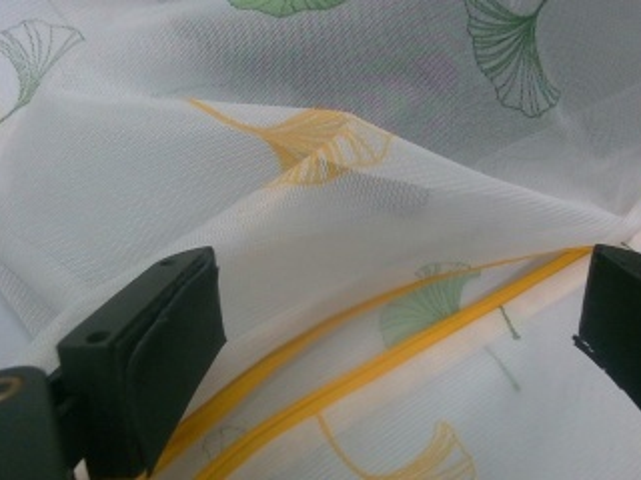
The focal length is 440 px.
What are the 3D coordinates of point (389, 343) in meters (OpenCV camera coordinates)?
(0.024, 0.035, 0.148)

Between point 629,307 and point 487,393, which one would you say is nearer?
point 629,307

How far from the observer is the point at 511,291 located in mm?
169

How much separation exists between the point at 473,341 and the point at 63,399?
0.133 metres

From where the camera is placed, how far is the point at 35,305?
12.8cm

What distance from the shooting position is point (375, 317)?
153 mm

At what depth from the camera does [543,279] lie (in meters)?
0.175

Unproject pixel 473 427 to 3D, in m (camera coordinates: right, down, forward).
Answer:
(0.052, 0.064, 0.144)

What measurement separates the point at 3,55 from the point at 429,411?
21.0 centimetres

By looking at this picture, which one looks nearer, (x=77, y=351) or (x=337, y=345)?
(x=77, y=351)

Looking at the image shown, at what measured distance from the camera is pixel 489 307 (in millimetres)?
164

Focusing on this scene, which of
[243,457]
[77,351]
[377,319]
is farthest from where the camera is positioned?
[377,319]

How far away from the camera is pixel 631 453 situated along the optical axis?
0.485 feet

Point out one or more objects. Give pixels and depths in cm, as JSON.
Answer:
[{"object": "zipper", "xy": [375, 365], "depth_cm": 14.6}]

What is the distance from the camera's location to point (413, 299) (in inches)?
6.28

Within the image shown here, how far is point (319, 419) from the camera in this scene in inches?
5.41

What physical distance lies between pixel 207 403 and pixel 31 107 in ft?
0.423

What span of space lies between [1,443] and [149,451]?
21 millimetres
